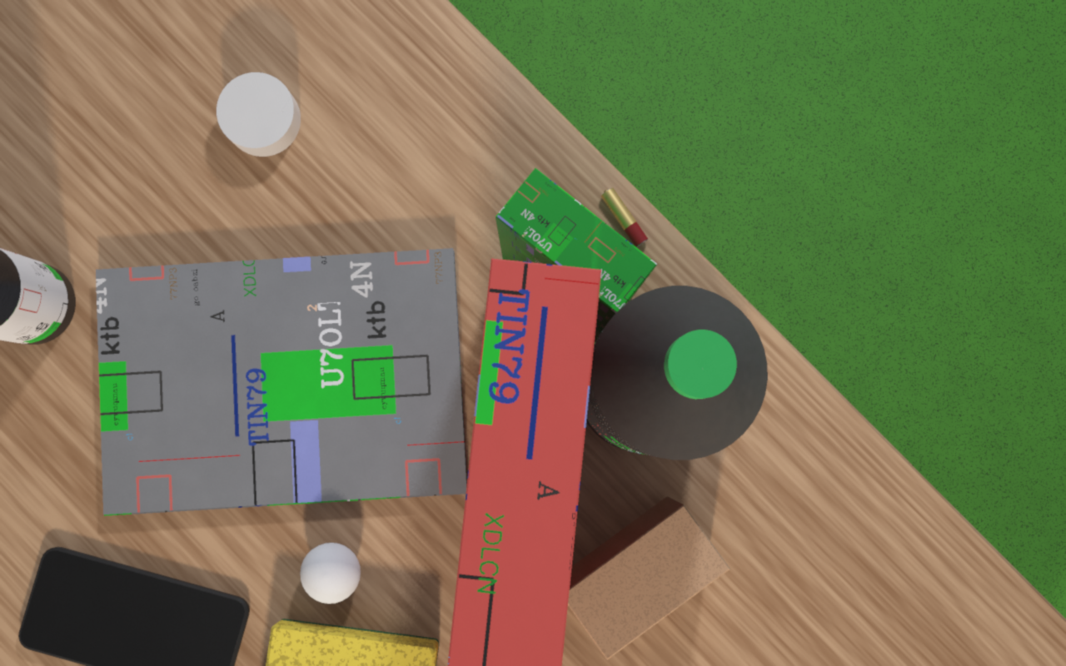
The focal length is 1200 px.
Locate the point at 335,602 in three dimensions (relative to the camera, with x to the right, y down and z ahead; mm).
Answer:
(-131, 179, 799)

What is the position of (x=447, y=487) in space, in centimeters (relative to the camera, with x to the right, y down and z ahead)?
(-5.8, 10.5, 81.8)

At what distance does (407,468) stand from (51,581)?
0.25 m

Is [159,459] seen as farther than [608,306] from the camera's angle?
Yes

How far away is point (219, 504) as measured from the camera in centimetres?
81.7

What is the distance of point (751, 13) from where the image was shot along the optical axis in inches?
65.55

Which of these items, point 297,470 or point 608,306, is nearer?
point 608,306

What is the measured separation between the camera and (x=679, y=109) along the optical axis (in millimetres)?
1654

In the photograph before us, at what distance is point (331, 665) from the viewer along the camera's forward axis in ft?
2.60

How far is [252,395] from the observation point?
0.82m

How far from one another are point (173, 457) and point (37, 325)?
0.408 feet

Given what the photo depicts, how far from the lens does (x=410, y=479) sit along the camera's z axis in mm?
819

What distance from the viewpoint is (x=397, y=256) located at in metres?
0.83

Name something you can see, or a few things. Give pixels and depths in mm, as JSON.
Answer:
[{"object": "phone", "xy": [127, 615], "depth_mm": 815}]

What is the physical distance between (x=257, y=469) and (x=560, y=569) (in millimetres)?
340

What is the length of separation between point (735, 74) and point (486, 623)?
1254 millimetres

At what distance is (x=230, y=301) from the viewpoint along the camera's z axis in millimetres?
828

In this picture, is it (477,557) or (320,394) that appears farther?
(320,394)
